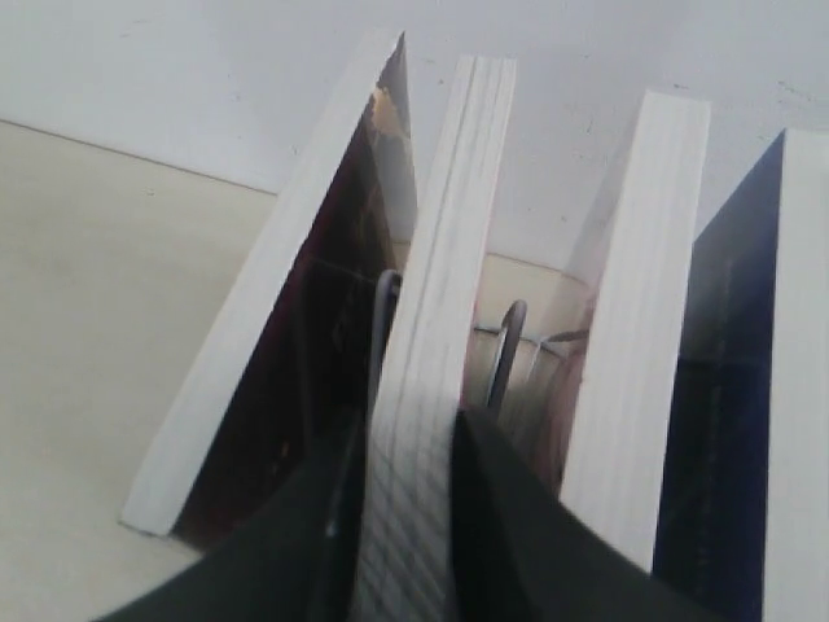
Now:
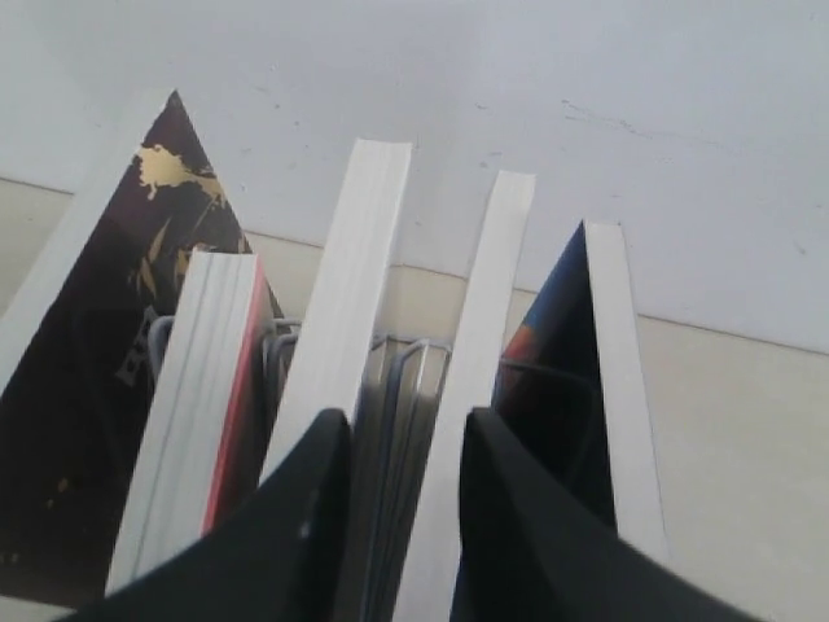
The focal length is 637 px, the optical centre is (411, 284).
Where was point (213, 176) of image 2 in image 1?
[410, 137]
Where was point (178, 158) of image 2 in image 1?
[395, 109]
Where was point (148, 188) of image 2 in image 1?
[374, 134]
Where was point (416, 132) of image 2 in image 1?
[592, 114]
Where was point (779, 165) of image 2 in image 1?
out of view
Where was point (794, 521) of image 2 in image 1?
out of view
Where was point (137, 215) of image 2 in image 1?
[365, 161]
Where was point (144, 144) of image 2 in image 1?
[378, 84]
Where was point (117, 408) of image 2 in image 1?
[326, 373]
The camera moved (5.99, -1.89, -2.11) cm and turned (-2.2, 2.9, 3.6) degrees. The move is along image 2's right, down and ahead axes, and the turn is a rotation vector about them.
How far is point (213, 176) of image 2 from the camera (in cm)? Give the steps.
Same point in image 1: (410, 137)
Lens distortion: small
With the camera's turn undone = (410, 137) rotated by (2.2, -2.9, -3.6) degrees = (367, 112)
Parallax in x = 367 - 213 = 154 px
Pixels from centre = 367 - 411 = -44 px
Depth = (focal length * move right - pixels from centre * move ahead) / parallax = (637 * 5.99 - (-44) * (-2.11)) / 154 = (3815.63 - 92.84) / 154 = 3722.79 / 154 = 24.2 cm
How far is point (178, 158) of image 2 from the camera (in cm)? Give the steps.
Same point in image 1: (395, 109)
Lens distortion: small
With the camera's turn undone = (395, 109) rotated by (2.2, -2.9, -3.6) degrees = (350, 84)
Parallax in x = 350 - 178 = 172 px
Pixels from centre = 350 - 411 = -61 px
Depth = (focal length * move right - pixels from centre * move ahead) / parallax = (637 * 5.99 - (-61) * (-2.11)) / 172 = (3815.63 - 128.71) / 172 = 3686.92 / 172 = 21.4 cm
